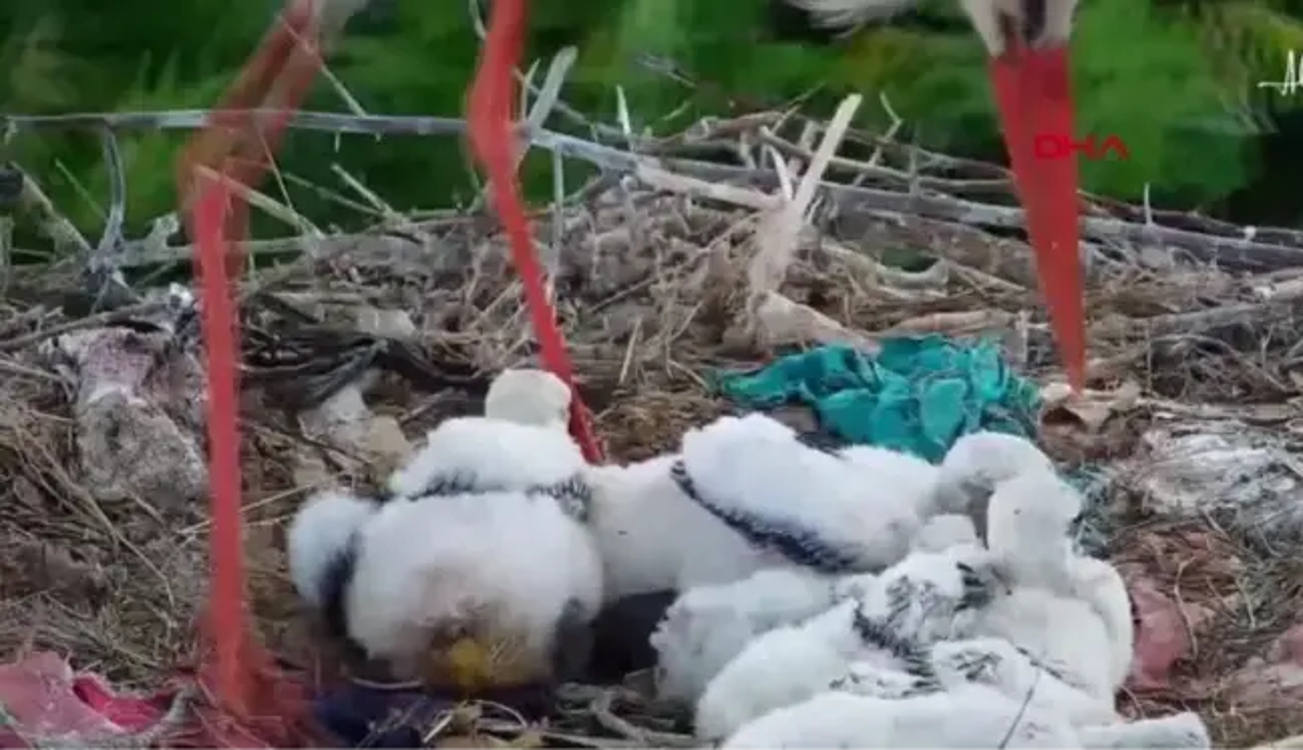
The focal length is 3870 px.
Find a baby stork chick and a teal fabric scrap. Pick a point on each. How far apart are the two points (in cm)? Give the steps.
Baby stork chick: pixel (755, 507), depth ≈ 205.8 cm
Teal fabric scrap: pixel (895, 393), depth ≈ 213.7 cm
Difference across the image ≈ 10.0 cm
Depth difference = 213.7 − 205.8 = 7.9 cm
Straight-line distance = √(difference across the image² + depth difference²) = √(10.0² + 7.9²) = 12.7 cm
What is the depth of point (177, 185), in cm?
207.4
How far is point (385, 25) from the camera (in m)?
2.058
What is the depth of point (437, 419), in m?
2.100
